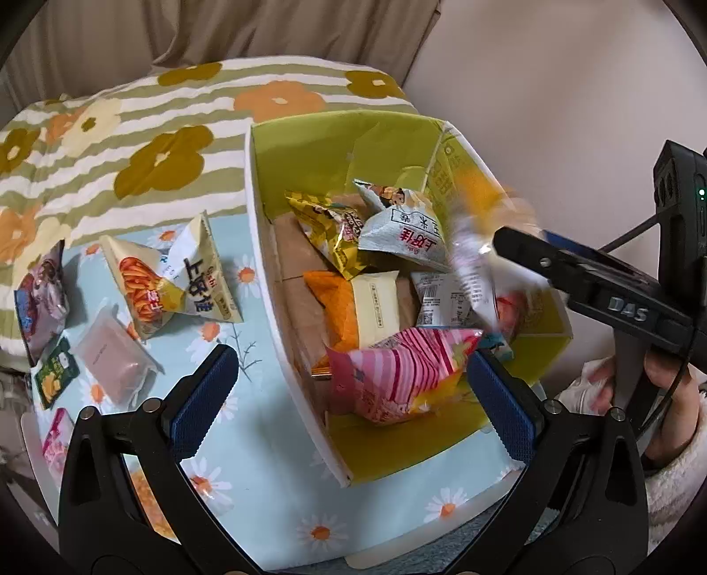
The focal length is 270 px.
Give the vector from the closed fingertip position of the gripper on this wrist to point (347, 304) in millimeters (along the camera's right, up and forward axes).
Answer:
(-6, 5, 108)

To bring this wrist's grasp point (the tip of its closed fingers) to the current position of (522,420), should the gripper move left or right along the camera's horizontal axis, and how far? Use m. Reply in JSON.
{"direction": "right", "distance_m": 0.051}

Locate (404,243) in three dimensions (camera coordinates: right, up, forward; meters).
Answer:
(0.050, 0.027, 0.270)

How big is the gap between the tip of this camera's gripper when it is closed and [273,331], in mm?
53

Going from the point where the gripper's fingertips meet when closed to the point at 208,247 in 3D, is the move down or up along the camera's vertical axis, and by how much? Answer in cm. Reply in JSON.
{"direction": "up", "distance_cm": 5.5}

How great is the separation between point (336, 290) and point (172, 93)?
977 millimetres

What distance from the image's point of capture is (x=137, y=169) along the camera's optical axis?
1.639ft

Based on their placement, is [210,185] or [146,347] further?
[210,185]

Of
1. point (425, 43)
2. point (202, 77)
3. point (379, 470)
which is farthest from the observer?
point (425, 43)

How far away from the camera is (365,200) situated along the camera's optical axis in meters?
0.306

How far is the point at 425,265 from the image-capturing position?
11.67 inches

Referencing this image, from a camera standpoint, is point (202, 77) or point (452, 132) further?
point (202, 77)

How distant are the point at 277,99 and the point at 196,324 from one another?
77.0 centimetres

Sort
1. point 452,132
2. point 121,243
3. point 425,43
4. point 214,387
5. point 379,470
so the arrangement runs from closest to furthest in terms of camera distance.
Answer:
1. point 214,387
2. point 379,470
3. point 121,243
4. point 452,132
5. point 425,43

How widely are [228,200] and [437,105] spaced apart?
97.3 cm

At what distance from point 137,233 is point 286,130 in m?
0.249

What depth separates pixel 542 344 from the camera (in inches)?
8.84

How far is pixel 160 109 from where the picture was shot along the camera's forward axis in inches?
23.98

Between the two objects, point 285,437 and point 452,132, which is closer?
point 285,437

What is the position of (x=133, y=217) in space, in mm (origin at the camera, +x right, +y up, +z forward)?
(-483, 115, 445)

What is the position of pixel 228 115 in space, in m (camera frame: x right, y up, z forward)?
(-0.373, 0.460, 0.654)

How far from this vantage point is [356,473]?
5.19 inches

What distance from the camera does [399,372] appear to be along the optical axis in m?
0.164

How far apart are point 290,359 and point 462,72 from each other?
1.163 meters

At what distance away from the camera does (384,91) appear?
0.884 m

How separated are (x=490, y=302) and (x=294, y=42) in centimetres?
134.1

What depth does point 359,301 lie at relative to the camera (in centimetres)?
24.2
